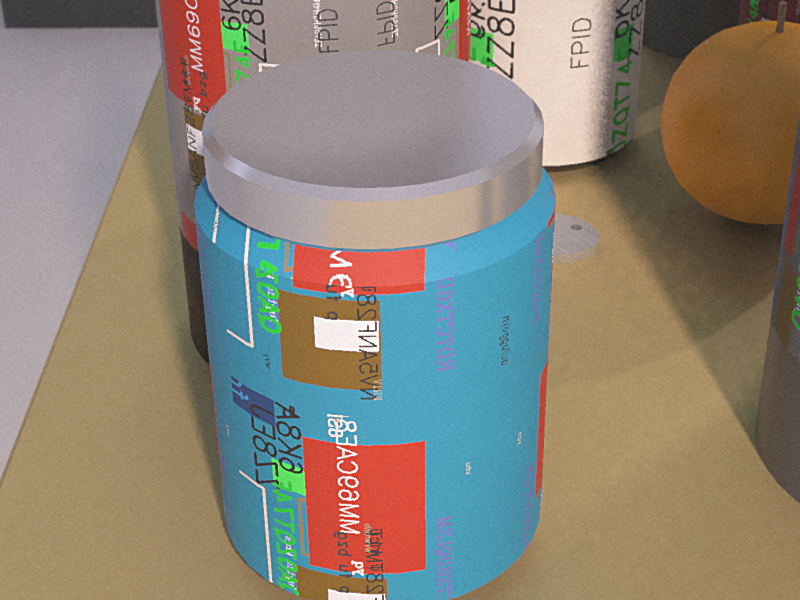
- what depth is the jar at x=377, y=321 at
Use a full sentence.
- From where the picture was taken, the jar at x=377, y=321 is about 12.1 inches away.
- Which of these is closer to the viewer: point x=715, y=536 or point x=396, y=262? Use a full sentence.
- For point x=715, y=536 versus point x=396, y=262, closer to the camera is point x=396, y=262.
- Checking: how far is point x=596, y=50 from my camera right now? Use a full sentence.
- Point x=596, y=50 appears at a camera distance of 20.8 inches.
- distance camera point x=294, y=563
Use a full sentence.
- As far as I can tell, point x=294, y=563 is 13.8 inches from the camera.
